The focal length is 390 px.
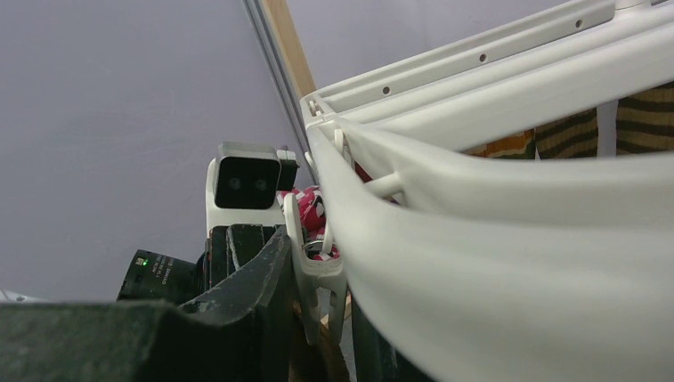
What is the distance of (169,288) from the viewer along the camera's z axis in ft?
0.943

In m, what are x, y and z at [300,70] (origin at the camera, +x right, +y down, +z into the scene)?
(-0.045, -0.147, 0.467)

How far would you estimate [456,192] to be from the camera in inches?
4.65

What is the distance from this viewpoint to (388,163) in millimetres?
143

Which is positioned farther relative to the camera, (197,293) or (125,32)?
(125,32)

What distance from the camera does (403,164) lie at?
13.4 cm

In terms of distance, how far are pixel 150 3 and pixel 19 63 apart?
0.794 ft

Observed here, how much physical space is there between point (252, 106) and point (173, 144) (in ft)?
0.654

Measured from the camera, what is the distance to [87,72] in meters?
0.675

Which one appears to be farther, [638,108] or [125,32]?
[125,32]

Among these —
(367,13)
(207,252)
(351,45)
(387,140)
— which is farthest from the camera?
(351,45)

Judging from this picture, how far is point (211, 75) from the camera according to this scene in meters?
0.812

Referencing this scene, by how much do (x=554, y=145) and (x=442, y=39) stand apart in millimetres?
239

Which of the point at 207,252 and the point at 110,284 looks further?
the point at 110,284

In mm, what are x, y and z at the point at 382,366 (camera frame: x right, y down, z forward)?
(7, 29, 64)

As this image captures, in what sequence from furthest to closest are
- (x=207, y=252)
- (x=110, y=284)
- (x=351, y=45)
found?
(x=110, y=284) > (x=351, y=45) > (x=207, y=252)

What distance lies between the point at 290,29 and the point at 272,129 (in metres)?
0.506

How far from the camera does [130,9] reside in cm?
68.7

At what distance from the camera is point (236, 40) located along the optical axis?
2.701ft

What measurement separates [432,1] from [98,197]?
2.272ft

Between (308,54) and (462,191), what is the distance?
0.693 m

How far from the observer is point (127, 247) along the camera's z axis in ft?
2.633

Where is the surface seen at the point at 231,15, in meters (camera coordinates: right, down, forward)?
(-0.224, -0.371, 0.801)
